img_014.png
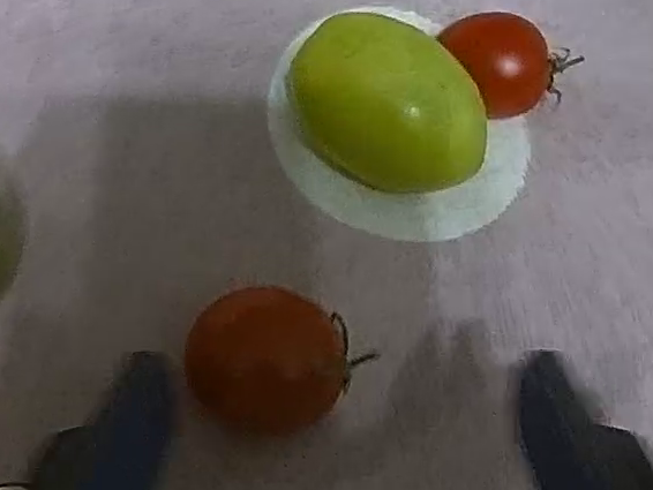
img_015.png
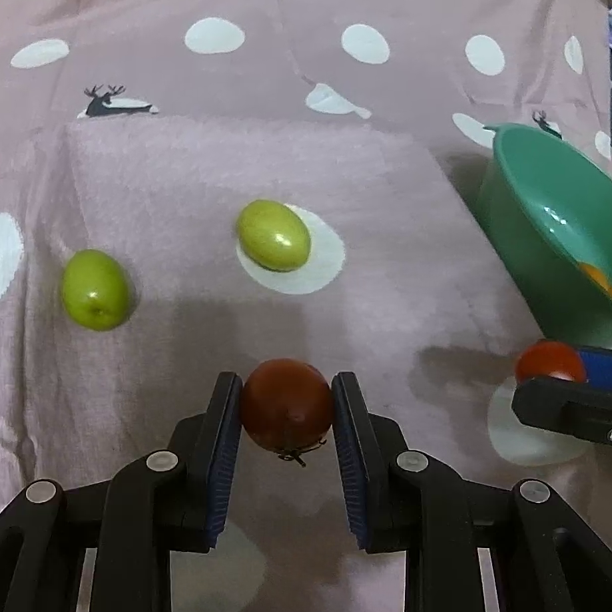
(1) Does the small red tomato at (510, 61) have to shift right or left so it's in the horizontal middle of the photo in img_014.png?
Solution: Left
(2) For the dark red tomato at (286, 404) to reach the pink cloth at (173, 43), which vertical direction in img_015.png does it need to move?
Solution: Up
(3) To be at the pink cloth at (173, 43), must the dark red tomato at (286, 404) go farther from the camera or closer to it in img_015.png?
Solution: Farther
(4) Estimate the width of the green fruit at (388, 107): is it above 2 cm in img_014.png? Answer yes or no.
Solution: Yes
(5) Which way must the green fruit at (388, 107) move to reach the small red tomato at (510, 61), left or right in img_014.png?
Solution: Right
